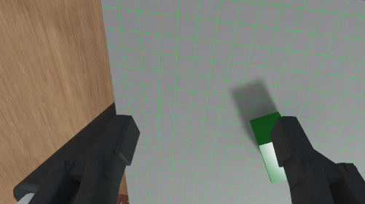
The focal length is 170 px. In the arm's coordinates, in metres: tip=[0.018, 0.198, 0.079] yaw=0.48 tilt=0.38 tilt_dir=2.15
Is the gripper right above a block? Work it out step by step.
Block: at (266, 145)
Where the gripper would land: (209, 70)
Offset right in the image: about 0.066 m
Offset up in the image: about -0.070 m
Image right, in the arm's axes = (cos(yaw), sin(yaw)) = (cos(0.48), sin(0.48)) = (0.887, 0.462)
Image up, in the arm's axes = (-sin(yaw), cos(yaw)) = (-0.462, 0.887)
Move = offset right * image right + offset up * image up = 0.066 * (0.887, 0.462) + (-0.070) * (-0.462, 0.887) = (0.091, -0.032) m
Goal = tip + move = (0.018, 0.198) + (0.091, -0.032) = (0.109, 0.166) m
Distance to move = sqrt(0.091^2 + (-0.032)^2) = 0.096 m
Lined up (within 0.02 m)? 0.096 >= 0.02, so no
